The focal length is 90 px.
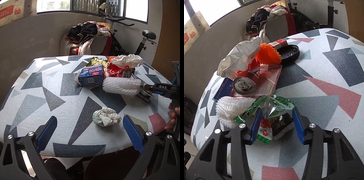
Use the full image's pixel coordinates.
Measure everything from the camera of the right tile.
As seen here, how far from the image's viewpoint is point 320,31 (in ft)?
1.015

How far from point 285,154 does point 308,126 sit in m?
0.079

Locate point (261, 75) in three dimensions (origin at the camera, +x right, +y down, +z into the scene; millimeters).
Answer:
(-35, -41, 236)

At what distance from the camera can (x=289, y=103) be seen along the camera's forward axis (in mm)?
122

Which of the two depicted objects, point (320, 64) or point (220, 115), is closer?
point (220, 115)

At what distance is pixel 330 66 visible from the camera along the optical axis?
0.559ft

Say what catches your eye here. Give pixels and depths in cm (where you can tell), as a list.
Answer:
- orange mesh ball (268,55)
- black lid (289,52): 26.8 cm
- green snack wrapper (271,109): 11.2 cm

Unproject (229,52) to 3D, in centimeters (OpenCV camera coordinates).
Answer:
(-64.6, -53.0, 100.4)

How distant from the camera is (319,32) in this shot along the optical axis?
306mm

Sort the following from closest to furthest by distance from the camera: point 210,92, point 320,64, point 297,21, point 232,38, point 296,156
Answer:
1. point 296,156
2. point 320,64
3. point 210,92
4. point 297,21
5. point 232,38

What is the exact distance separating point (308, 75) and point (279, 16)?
2.548 ft

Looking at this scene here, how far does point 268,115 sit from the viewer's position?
0.109 meters

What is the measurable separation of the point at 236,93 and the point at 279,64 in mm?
150

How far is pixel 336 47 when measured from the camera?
20.0 cm

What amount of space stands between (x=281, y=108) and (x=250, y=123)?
0.047 m

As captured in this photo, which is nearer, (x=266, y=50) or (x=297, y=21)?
(x=266, y=50)

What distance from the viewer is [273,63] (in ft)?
0.732

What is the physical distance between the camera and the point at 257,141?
0.140 metres
